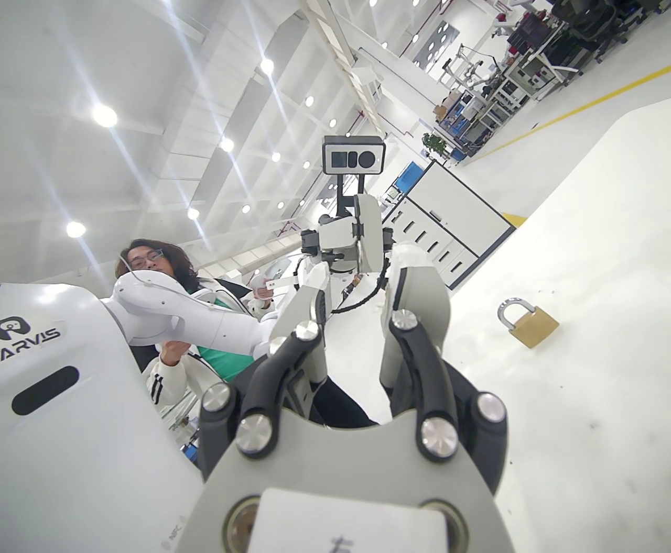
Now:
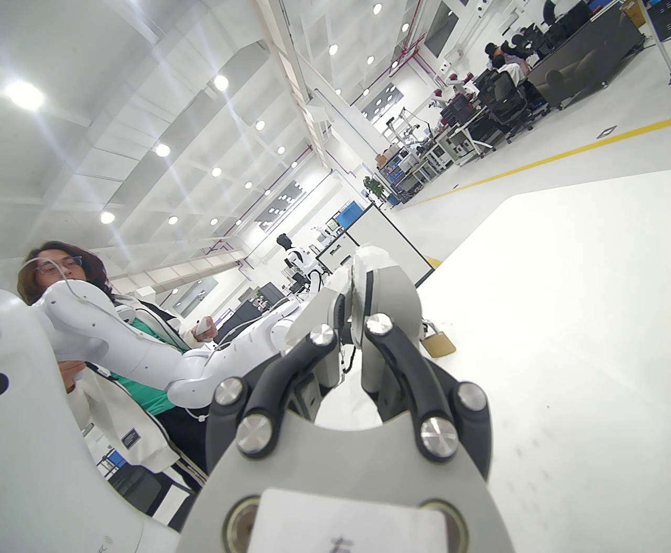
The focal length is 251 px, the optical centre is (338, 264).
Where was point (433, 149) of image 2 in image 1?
[502, 86]
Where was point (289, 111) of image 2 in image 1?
[336, 80]
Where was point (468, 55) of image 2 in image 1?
out of view
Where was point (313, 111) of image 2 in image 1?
[360, 73]
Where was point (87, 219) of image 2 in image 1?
[177, 217]
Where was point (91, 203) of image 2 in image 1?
[179, 203]
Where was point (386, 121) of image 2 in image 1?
[442, 65]
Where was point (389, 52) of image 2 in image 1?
out of view
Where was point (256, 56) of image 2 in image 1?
[295, 29]
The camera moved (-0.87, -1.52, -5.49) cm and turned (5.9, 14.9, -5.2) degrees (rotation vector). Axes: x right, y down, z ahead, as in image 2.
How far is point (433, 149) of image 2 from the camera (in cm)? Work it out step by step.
Match in image 1: (502, 86)
Lens distortion: too large to triangulate
Estimated depth ≈ 587.3 cm
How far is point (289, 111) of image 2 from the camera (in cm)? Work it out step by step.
Match in image 1: (336, 80)
Lens distortion: too large to triangulate
Estimated depth ≈ 532.0 cm
